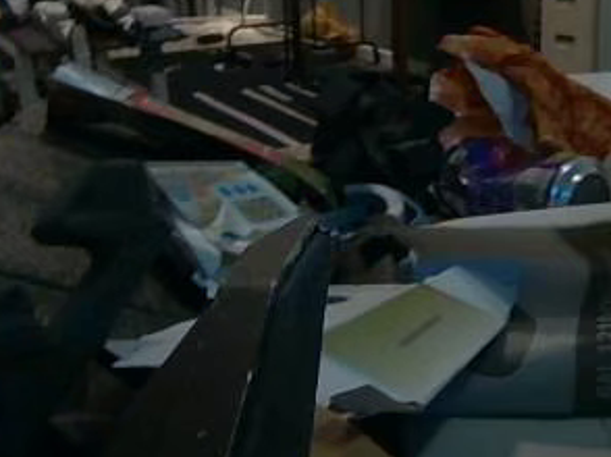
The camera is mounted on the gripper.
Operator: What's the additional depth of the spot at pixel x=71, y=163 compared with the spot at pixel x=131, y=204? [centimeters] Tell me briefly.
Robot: 15.1 centimetres.
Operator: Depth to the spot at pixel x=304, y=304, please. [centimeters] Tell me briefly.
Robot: Roughly 9.8 centimetres.
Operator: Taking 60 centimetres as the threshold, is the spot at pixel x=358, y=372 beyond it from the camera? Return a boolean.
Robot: False
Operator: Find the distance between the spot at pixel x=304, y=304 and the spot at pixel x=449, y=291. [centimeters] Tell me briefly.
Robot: I get 28.9 centimetres.
